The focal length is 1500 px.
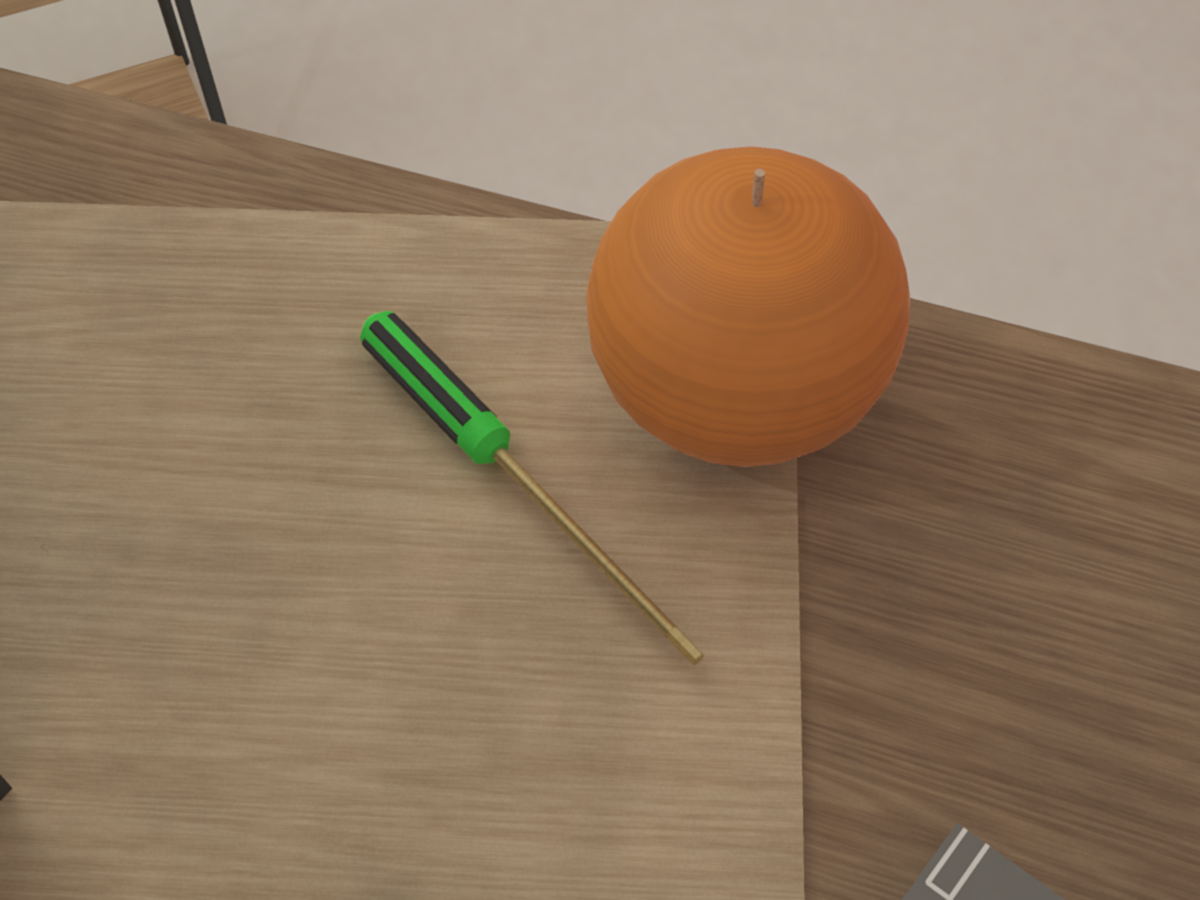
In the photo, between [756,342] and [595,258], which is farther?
[595,258]

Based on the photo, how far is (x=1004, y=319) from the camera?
1.509m

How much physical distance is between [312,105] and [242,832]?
145.2 centimetres

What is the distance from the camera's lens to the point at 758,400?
0.360 meters

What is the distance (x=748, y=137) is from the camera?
166.2 cm

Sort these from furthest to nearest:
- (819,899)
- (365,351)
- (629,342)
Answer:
1. (365,351)
2. (629,342)
3. (819,899)

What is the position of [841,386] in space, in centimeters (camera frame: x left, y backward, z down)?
(-5.9, -36.4, -1.5)

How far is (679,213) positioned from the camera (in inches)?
14.34

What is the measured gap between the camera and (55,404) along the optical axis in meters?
0.428

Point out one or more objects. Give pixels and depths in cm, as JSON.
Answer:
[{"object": "screwdriver", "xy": [490, 445], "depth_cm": 40.4}]

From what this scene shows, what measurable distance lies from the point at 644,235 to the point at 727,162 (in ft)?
0.095

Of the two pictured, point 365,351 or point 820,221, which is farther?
point 365,351

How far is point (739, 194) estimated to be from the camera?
1.193ft

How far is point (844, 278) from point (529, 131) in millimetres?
1360

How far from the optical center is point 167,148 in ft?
1.604

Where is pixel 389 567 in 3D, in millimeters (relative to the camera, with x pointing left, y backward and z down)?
(55, -395, 31)

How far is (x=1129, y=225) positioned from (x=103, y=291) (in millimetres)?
1343

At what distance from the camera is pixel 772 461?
0.384 m
